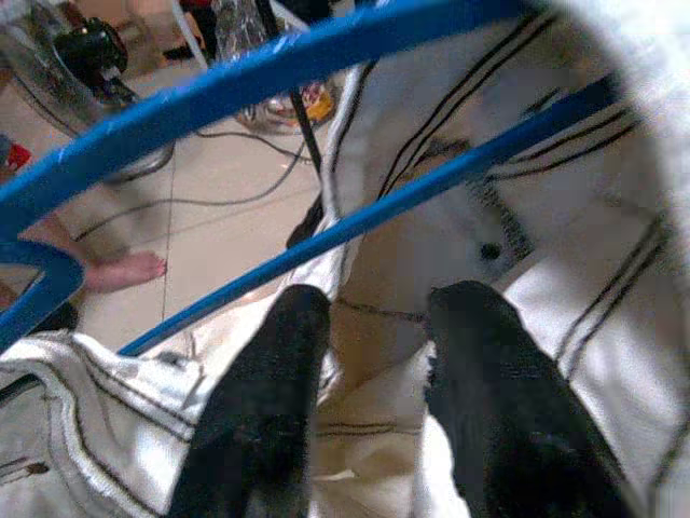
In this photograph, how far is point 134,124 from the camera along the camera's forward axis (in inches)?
2.81

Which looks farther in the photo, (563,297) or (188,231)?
(188,231)

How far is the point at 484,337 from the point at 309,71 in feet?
0.175

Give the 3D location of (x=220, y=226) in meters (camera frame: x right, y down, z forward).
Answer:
(-0.295, -0.064, 1.038)

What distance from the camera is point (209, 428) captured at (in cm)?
6.0

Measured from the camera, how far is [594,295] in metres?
0.111

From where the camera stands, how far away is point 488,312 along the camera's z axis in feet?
0.257

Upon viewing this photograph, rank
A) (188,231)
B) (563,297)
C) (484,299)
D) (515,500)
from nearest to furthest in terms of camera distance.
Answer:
(515,500) < (484,299) < (563,297) < (188,231)

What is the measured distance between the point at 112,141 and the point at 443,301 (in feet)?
0.214

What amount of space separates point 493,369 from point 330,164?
0.071 metres

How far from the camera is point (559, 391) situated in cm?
6.1

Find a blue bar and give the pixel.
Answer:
(430, 183)

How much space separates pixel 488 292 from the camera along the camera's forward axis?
8.5cm

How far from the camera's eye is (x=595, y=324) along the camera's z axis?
10.7 cm

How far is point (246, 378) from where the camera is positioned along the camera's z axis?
0.065m

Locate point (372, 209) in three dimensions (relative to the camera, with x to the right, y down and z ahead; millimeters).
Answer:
(7, -10, 105)

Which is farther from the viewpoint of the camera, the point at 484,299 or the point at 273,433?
the point at 484,299
